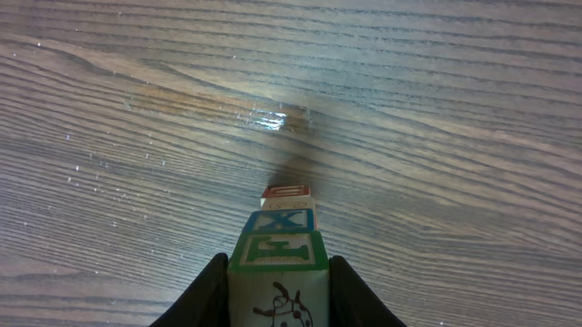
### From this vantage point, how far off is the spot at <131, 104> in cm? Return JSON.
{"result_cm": 20.4}

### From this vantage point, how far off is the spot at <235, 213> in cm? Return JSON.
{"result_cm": 21.1}

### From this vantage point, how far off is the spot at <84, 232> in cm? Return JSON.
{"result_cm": 22.0}

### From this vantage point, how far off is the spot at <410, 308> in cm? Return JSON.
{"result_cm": 21.3}

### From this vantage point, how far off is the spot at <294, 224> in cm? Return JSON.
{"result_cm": 11.1}

